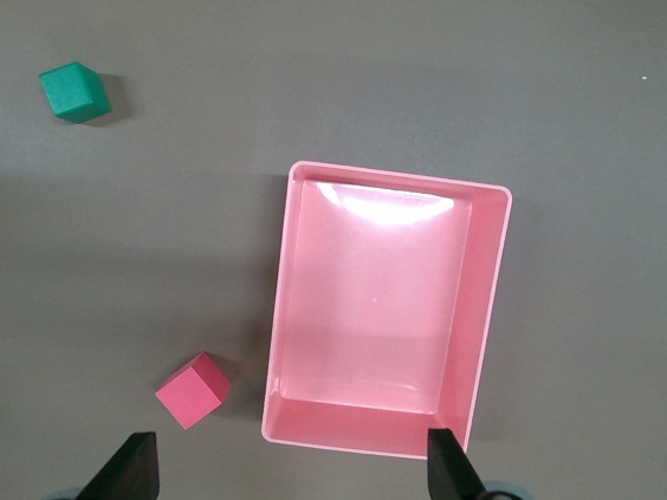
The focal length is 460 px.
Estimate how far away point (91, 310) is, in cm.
60.9
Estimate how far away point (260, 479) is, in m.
0.645
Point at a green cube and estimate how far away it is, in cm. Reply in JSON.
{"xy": [75, 89], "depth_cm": 52.0}
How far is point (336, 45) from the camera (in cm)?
55.9
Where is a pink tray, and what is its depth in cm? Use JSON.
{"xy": [389, 266], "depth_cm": 59.7}
